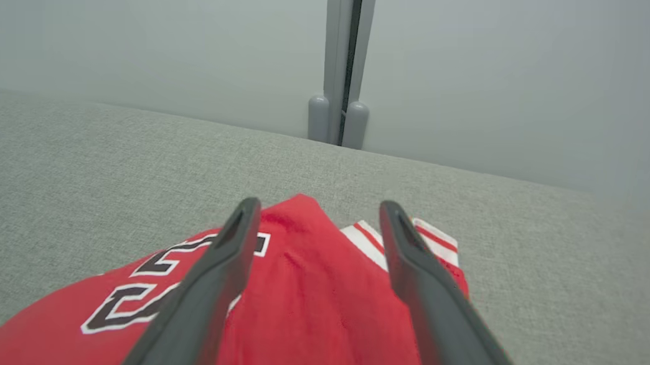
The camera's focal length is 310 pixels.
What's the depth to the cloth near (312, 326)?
~12.2 cm
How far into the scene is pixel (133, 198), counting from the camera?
~22.4 cm
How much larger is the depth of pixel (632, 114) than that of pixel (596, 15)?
~6.7 cm
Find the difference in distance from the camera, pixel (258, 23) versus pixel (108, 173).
~23.5 cm
